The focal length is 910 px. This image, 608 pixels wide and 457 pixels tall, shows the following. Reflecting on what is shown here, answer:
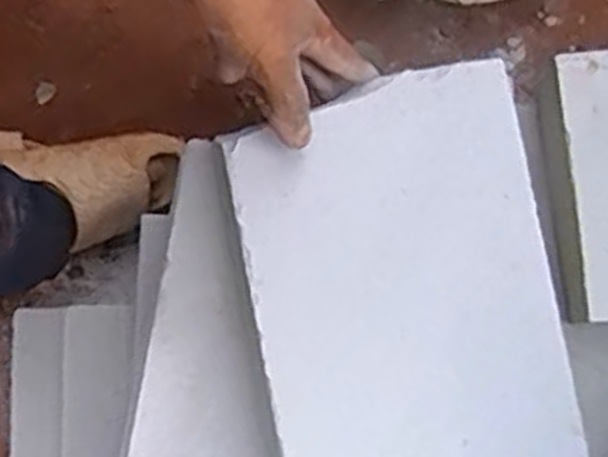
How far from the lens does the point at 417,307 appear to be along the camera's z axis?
1.901 ft

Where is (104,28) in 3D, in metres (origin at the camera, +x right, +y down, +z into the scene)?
(-0.243, -0.243, 1.144)

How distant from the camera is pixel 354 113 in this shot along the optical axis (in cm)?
59.5

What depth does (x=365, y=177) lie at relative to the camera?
1.923 ft

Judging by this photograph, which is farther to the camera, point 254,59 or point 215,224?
point 215,224

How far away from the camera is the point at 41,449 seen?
0.89m

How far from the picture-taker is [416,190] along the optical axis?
59.1 centimetres

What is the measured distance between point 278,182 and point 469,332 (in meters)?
0.16

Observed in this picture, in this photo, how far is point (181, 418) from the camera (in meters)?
0.62

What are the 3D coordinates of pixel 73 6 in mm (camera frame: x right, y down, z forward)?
(-279, -269, 1144)

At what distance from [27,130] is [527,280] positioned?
78.0 centimetres

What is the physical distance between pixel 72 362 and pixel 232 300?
283mm

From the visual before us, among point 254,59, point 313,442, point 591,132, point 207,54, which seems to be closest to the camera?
point 254,59

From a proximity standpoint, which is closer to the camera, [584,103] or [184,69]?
[584,103]

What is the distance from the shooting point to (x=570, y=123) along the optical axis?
0.63 metres

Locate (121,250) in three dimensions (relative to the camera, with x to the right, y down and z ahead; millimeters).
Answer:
(-227, 29, 1149)

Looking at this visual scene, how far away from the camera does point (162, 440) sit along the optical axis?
0.62 m

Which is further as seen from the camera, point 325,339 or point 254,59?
point 325,339

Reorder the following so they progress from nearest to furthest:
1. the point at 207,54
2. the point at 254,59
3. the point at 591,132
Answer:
the point at 254,59 → the point at 591,132 → the point at 207,54

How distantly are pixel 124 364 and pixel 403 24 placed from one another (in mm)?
576

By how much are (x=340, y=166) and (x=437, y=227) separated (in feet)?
0.24

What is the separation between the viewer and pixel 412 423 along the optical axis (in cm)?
56.7

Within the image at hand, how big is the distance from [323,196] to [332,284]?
0.06m
